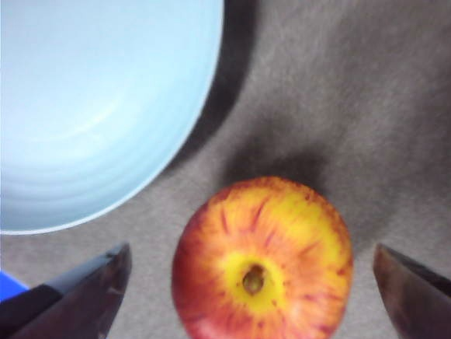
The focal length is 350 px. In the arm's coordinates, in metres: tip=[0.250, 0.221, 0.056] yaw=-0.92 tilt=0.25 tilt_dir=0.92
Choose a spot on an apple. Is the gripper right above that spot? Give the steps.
Apple: at (262, 262)
Spot straight below the gripper: (254, 253)
Error right in the image ≈ 0.004 m
Error up in the image ≈ 0.002 m
Image right, in the arm's axes = (cos(yaw), sin(yaw)) = (cos(-0.92), sin(-0.92)) = (0.606, -0.796)
Image up, in the arm's axes = (-sin(yaw), cos(yaw)) = (0.796, 0.606)
Move = error right · image right + error up · image up = 0.004 · (0.606, -0.796) + 0.002 · (0.796, 0.606) = (0.004, -0.002) m
New position = tip + move = (0.250, 0.221) + (0.004, -0.002) = (0.254, 0.219) m
Distance to move = √(0.004² + (-0.002)²) = 0.004 m
Lined up (within 0.02 m)? 0.004 < 0.02, so yes
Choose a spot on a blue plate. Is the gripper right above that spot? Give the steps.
Blue plate: at (107, 79)
Spot straight below the gripper: (254, 253)
Error right in the image ≈ -0.074 m
Error up in the image ≈ 0.071 m
Image right, in the arm's axes = (cos(yaw), sin(yaw)) = (cos(-0.92), sin(-0.92)) = (0.606, -0.796)
Image up, in the arm's axes = (-sin(yaw), cos(yaw)) = (0.796, 0.606)
Move = error right · image right + error up · image up = -0.074 · (0.606, -0.796) + 0.071 · (0.796, 0.606) = (0.012, 0.102) m
New position = tip + move = (0.250, 0.221) + (0.012, 0.102) = (0.262, 0.323) m
Distance to move = √(0.012² + 0.102²) = 0.103 m
Lined up (within 0.02 m)? 0.103 ≥ 0.02, so no
